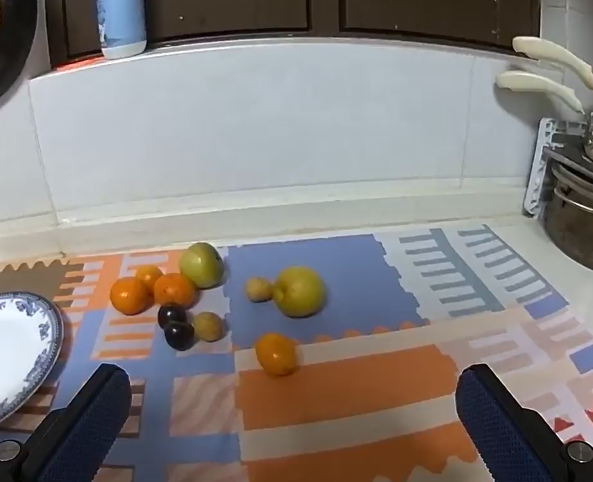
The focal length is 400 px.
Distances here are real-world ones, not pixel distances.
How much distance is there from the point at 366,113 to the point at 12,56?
1.485 ft

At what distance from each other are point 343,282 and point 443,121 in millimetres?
270

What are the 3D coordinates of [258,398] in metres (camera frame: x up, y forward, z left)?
(-0.123, 0.292, 0.030)

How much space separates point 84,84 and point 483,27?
573 mm

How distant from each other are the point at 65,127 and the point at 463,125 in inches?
21.07

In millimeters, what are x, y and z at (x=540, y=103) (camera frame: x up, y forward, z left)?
(217, 507, -382)

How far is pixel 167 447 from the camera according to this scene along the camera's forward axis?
24.8 cm

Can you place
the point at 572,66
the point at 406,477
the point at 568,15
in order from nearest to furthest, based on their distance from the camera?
the point at 406,477, the point at 572,66, the point at 568,15

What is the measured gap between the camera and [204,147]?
0.471 m

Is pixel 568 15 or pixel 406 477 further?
pixel 568 15

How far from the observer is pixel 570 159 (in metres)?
0.447

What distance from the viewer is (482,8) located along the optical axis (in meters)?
0.486

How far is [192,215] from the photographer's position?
0.497 meters

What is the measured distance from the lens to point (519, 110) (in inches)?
19.99

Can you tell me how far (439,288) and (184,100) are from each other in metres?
0.365

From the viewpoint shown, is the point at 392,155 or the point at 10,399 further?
the point at 392,155

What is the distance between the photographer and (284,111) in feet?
1.530

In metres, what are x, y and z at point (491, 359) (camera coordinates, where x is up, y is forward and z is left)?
(-0.107, 0.317, -0.177)

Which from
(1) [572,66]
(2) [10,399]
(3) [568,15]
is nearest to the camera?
(2) [10,399]

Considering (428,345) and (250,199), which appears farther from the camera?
(250,199)

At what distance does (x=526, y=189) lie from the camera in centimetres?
56.2

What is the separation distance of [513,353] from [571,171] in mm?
299

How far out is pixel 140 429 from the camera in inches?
10.24
